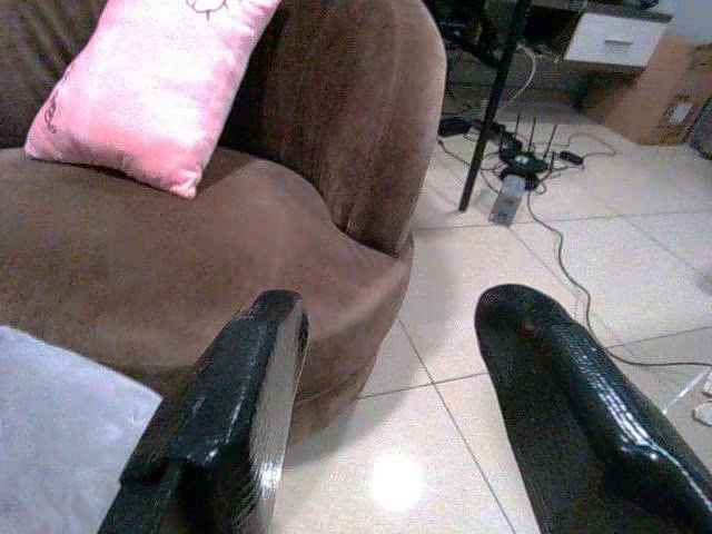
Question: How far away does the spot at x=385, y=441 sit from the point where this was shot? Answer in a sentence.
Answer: The spot at x=385, y=441 lies at roughly 87.4 centimeters from the camera.

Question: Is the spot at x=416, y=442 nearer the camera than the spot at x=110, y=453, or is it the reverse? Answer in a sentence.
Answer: Weighing the spot at x=416, y=442 against the spot at x=110, y=453 for camera distance, the nearer is the spot at x=110, y=453.

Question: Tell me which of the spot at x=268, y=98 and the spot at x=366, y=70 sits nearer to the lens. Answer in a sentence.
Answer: Of the spot at x=268, y=98 and the spot at x=366, y=70, the shallower in depth is the spot at x=366, y=70.

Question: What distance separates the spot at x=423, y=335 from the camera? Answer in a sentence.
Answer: The spot at x=423, y=335 lies at roughly 110.4 centimeters from the camera.

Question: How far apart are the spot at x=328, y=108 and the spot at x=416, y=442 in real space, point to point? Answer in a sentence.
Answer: Measured point to point, the spot at x=328, y=108 and the spot at x=416, y=442 are 63.2 centimeters apart.

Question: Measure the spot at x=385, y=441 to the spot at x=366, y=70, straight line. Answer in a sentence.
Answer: The spot at x=385, y=441 and the spot at x=366, y=70 are 65.6 centimeters apart.

